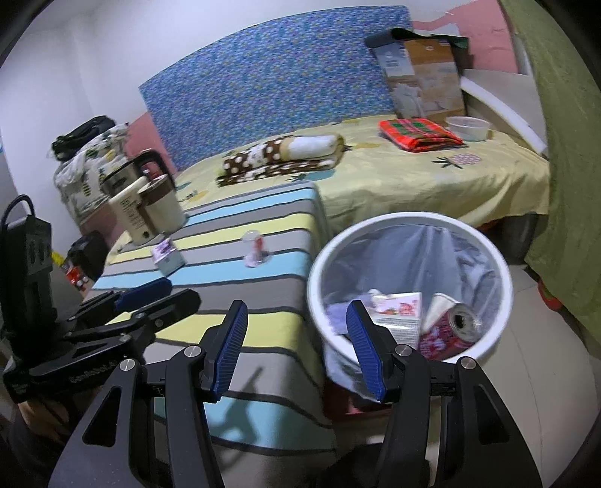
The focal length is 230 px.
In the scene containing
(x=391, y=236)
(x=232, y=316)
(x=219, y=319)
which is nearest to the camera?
(x=232, y=316)

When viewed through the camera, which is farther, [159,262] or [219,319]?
[159,262]

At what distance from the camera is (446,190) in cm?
51.6

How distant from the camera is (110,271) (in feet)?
1.583

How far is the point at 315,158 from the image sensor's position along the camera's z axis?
76.7 cm

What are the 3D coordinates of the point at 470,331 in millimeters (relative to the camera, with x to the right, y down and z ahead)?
(180, 84, 173)

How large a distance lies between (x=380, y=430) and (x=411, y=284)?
44.2cm

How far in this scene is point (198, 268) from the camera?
1.196 ft

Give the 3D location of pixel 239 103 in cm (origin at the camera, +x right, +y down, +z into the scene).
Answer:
(-35.5, -95.5, 126.2)

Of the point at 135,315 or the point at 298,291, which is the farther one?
the point at 298,291

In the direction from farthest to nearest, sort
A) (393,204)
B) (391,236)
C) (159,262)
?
(393,204) → (159,262) → (391,236)

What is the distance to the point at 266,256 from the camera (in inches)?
13.28

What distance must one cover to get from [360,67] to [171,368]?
160.8 cm

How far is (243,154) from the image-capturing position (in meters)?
0.855

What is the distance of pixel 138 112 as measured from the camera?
1.205m

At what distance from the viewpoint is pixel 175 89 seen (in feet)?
3.832

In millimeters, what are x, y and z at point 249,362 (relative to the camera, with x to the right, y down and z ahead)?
(-43, 113, 209)

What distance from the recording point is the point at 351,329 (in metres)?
0.110

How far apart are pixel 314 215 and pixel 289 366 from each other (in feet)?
0.931

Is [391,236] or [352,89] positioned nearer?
[391,236]

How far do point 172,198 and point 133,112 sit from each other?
1.423m

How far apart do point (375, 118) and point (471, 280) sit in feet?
4.272

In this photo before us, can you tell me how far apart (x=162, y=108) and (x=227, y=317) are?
1810 millimetres
